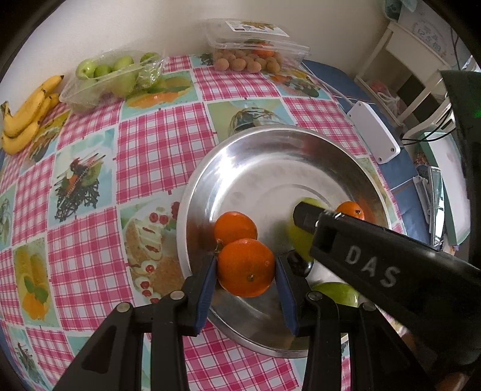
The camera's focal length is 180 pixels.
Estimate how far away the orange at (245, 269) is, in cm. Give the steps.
True span: about 3.8 cm
Edges: (245, 238), (245, 297)
Span in pixels = 297 - 238 = 59 px
Depth = focal length * true span / span in pixels = 180 * 3.8 / 59 = 11.6 cm
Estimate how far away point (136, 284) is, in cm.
13.9
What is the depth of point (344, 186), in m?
0.205
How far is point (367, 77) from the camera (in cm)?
36.8
